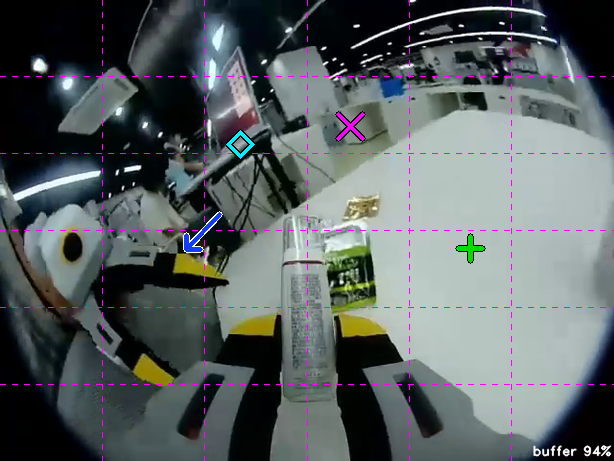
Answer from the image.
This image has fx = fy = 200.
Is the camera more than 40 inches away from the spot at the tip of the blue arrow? yes
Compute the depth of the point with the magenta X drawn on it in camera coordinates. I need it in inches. 130 inches.
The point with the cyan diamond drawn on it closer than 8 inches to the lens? no
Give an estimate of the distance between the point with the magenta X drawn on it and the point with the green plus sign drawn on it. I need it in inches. Straight line: 144 inches.
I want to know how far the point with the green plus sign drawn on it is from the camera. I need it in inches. The depth is 7 inches.
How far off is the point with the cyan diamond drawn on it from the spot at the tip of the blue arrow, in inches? ~50 inches
